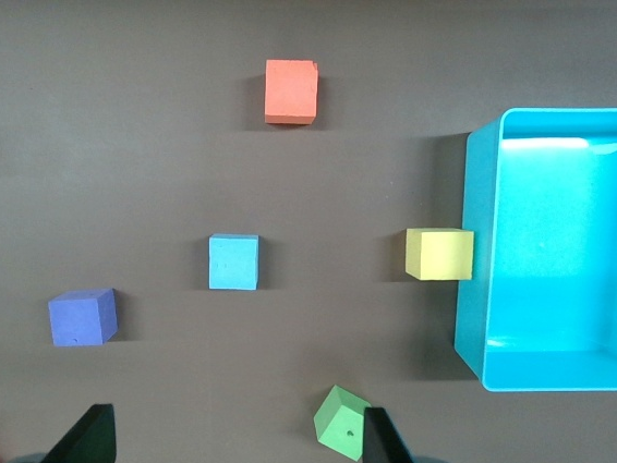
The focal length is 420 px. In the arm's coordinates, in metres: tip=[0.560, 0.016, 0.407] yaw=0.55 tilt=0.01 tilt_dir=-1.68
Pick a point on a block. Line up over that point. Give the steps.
Block: at (291, 78)
Spot straight below the gripper: (262, 268)
Gap right in the picture ≈ 0.036 m
Gap up in the picture ≈ 0.228 m
Picture right, in the arm's axes = (cos(yaw), sin(yaw)) = (cos(0.55), sin(0.55)) = (0.853, 0.523)
Picture up, in the arm's axes = (-sin(yaw), cos(yaw)) = (-0.523, 0.853)
Move = gap right × picture right + gap up × picture up = 0.036 × (0.853, 0.523) + 0.228 × (-0.523, 0.853) = (-0.089, 0.213) m
Goal = tip + move = (0.560, 0.016) + (-0.089, 0.213) = (0.471, 0.229) m
Distance to move = √((-0.089)² + 0.213²) = 0.231 m
Lined up before moving (within 0.02 m)? 0.231 ≥ 0.02, so no
